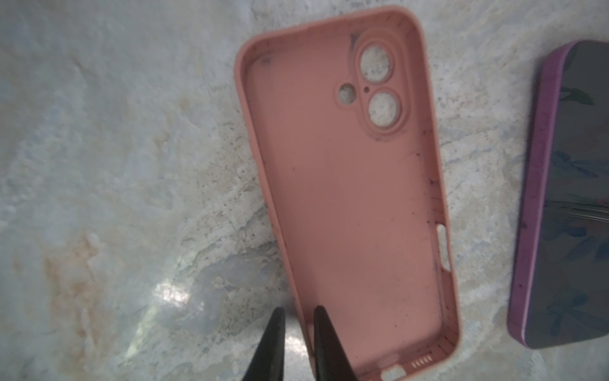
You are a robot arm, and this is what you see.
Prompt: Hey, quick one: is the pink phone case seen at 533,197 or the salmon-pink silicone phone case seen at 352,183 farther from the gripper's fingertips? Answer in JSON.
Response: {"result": "pink phone case"}

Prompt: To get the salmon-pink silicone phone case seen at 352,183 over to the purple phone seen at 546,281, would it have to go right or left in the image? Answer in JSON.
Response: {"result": "right"}

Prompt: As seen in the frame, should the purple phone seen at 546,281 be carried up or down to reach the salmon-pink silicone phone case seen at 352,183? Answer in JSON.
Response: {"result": "up"}

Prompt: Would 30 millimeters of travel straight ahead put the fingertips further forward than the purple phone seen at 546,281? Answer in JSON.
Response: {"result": true}

